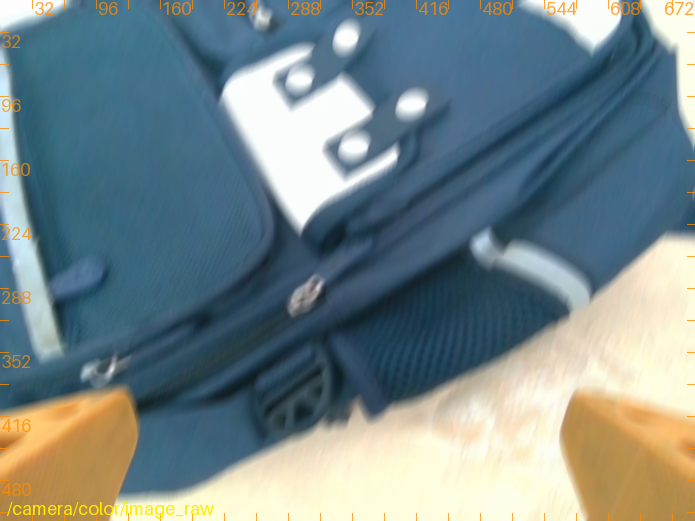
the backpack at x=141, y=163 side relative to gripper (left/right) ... Left.
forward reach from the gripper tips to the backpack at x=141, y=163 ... 138 mm.
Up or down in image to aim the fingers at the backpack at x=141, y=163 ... Up.
